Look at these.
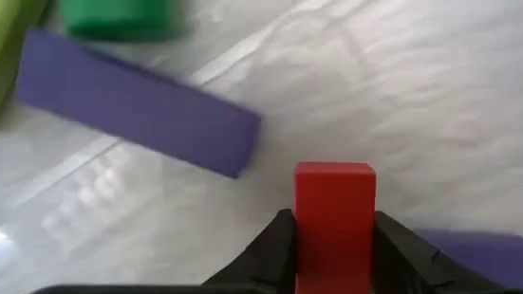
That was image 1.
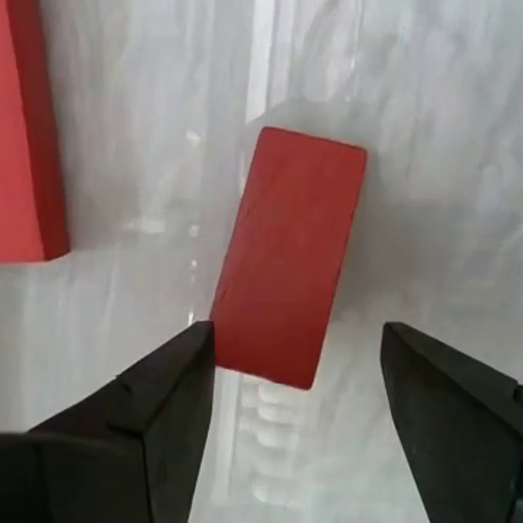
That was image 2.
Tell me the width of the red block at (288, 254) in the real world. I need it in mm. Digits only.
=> 28
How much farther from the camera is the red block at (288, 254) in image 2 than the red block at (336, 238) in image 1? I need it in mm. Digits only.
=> 24
